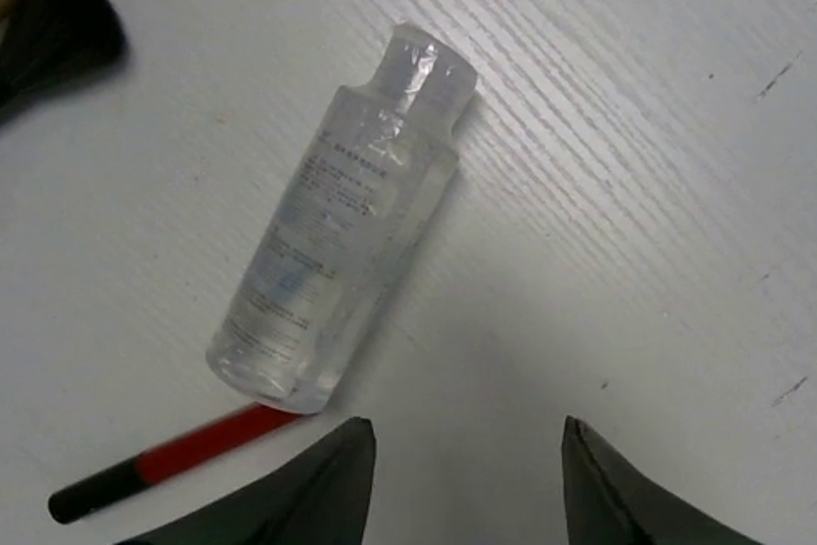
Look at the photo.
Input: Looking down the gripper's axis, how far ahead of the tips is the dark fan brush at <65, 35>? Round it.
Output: Ignoring sideways offset, the dark fan brush at <65, 35> is ahead of the fingertips along the gripper's pointing direction by 12cm.
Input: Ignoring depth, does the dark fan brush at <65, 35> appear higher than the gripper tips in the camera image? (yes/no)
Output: Yes.
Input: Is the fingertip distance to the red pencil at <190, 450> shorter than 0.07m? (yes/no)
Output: no
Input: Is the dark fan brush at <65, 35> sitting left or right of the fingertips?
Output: Measured against the claw, the dark fan brush at <65, 35> lies left.
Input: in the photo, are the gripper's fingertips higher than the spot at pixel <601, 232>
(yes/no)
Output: No.
